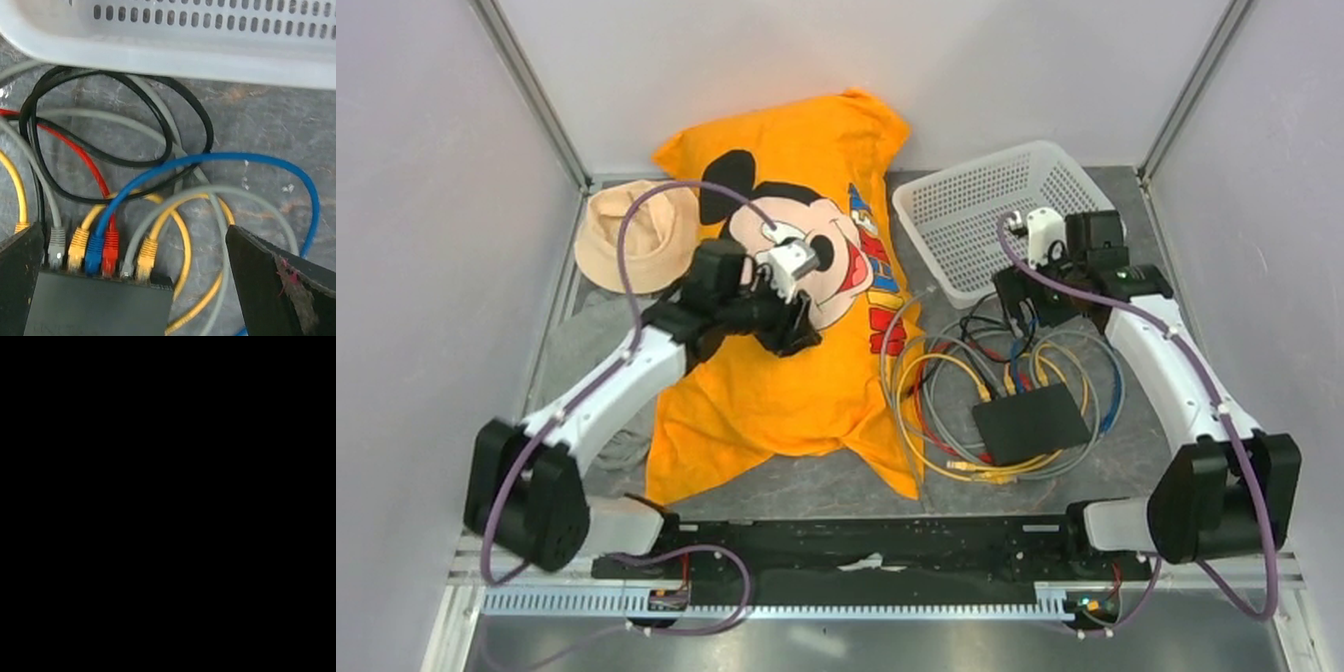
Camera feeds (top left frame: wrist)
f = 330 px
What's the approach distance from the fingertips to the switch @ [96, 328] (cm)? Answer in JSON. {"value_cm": 1.1}
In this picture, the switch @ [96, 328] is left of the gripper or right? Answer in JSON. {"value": "left"}
